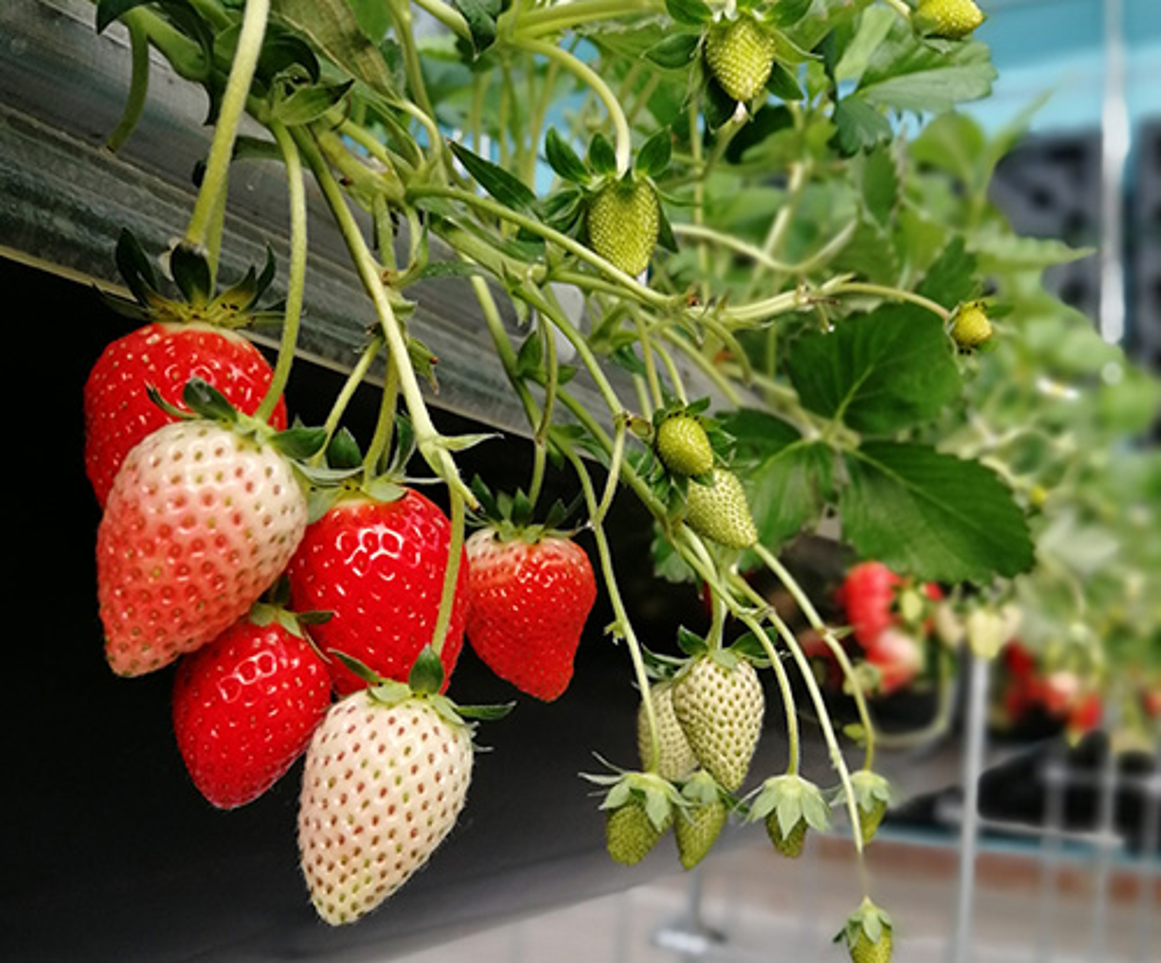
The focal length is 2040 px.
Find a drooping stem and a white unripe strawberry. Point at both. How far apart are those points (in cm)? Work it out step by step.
Drooping stem: pixel (388, 323), depth ≈ 34.2 cm
White unripe strawberry: pixel (377, 799), depth ≈ 33.5 cm
Offset in the image plane ≈ 7.9 cm
Depth offset = 34.2 − 33.5 = 0.7 cm
Straight-line distance = √(offset in the image plane² + depth offset²) = √(7.9² + 0.7²) = 7.9 cm
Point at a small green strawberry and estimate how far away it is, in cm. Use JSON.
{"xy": [720, 713], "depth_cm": 43.1}
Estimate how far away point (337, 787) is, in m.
0.337
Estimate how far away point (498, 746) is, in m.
0.514
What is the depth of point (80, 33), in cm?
34.6
